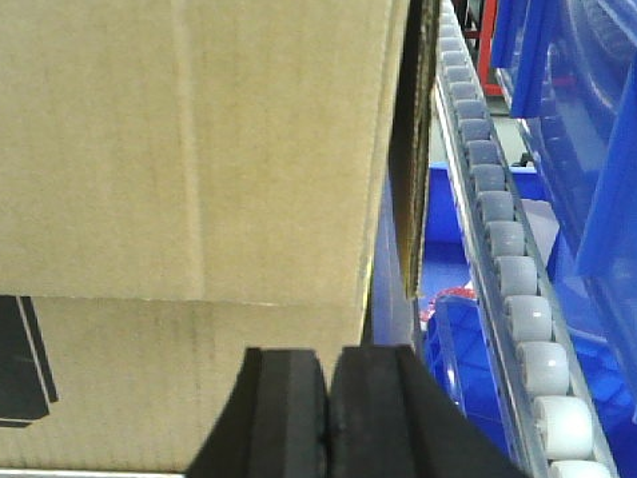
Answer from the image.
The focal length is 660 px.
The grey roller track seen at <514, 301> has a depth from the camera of 0.415 m.
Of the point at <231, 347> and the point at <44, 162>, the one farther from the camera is the point at <231, 347>.
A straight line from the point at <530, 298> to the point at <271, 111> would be 0.302 m long.
